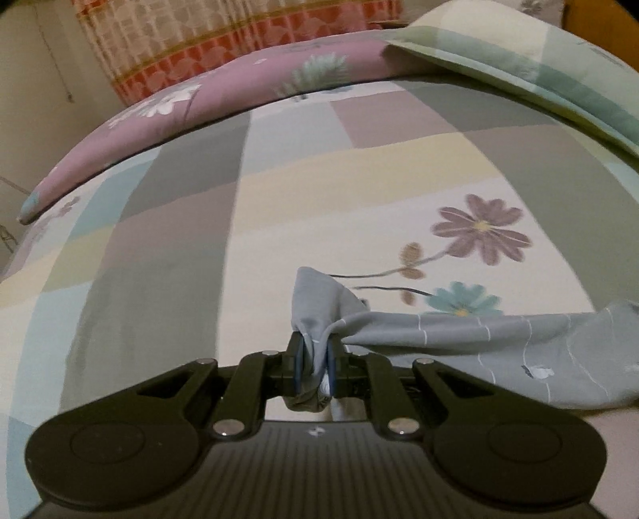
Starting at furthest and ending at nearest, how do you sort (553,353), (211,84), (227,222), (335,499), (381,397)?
1. (211,84)
2. (227,222)
3. (553,353)
4. (381,397)
5. (335,499)

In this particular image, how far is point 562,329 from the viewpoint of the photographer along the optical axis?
0.552 ft

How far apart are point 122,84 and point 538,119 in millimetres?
2513

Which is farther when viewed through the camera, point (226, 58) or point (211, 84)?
point (226, 58)

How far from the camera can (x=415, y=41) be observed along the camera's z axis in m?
0.489

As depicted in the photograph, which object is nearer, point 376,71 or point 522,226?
point 522,226

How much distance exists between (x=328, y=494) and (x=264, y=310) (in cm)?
22.3

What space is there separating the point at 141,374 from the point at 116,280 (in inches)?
6.36

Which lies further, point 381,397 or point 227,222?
point 227,222

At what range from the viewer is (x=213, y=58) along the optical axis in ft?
5.381

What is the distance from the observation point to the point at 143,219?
41.1 cm

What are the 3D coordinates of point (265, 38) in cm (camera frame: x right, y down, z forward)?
(-35.6, -162.8, 161.2)

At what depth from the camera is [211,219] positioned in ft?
1.190

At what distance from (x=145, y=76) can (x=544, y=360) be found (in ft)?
8.273

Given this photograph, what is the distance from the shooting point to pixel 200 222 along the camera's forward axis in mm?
365

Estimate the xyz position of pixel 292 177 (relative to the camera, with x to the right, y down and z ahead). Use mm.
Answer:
(-31, -123, 384)

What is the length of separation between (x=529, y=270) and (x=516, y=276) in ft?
0.056

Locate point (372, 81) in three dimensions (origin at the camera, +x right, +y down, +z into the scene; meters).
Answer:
(0.135, -0.447, 0.597)

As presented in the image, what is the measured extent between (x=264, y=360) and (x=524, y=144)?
471 mm

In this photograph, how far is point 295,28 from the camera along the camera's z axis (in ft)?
5.178

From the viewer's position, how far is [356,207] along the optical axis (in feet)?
1.057

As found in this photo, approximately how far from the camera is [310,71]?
22.41 inches

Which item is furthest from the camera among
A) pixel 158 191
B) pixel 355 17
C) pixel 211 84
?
pixel 355 17
